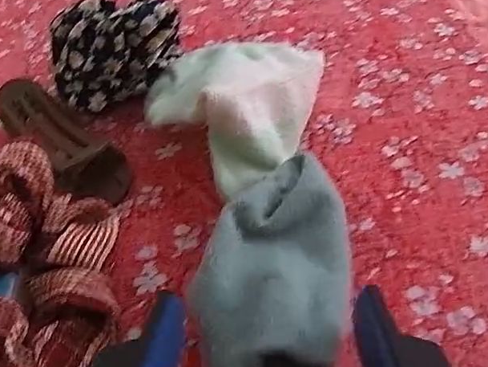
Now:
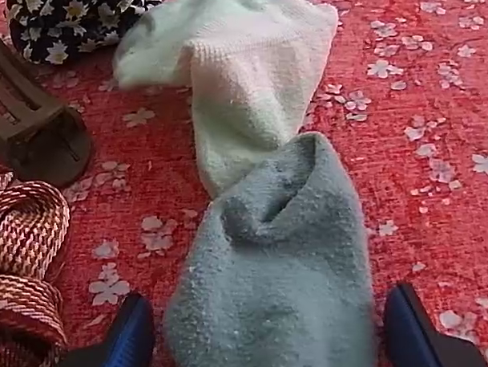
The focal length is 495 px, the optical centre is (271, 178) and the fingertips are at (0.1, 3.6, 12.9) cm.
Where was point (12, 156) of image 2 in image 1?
[67, 183]
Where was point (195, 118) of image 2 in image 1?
[211, 148]
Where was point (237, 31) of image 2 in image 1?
[242, 77]
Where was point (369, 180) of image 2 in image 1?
[352, 188]
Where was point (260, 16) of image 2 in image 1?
[260, 64]
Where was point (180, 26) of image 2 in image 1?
[197, 75]
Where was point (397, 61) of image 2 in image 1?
[378, 92]
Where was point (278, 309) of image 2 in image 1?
[272, 275]
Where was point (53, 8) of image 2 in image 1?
[93, 65]
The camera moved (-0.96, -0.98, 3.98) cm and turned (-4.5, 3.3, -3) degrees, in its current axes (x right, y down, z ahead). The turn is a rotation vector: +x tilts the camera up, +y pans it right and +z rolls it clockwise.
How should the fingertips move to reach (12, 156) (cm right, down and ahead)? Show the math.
Match in image 1: (67, 183)
Lens distortion: too large to triangulate
Depth by eye ~ 14.8 cm
Right of the camera ~ -8.6 cm
Down from the camera ~ -0.7 cm
From the fingertips = (right, down, depth) - fingertips = (-8.6, -0.7, 14.8) - (0.1, 3.6, 12.9) = (-8.7, -4.3, 1.9) cm
Would the fingertips close on that exact spot? no
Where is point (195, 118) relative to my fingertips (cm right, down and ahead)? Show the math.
Match in image 1: (211, 148)
Lens distortion: too large to triangulate
Depth by eye ~ 14.0 cm
Right of the camera = (x - centre x) * depth / focal length = (195 - 271) * 14.0 / 495 = -2.1 cm
Down from the camera = (y - centre y) * depth / focal length = (118 - 178) * 14.0 / 495 = -1.7 cm
From the fingertips = (right, down, depth) - fingertips = (-2.1, -1.7, 14.0) - (0.1, 3.6, 12.9) = (-2.2, -5.3, 1.1) cm
Would the fingertips close on that exact spot? no
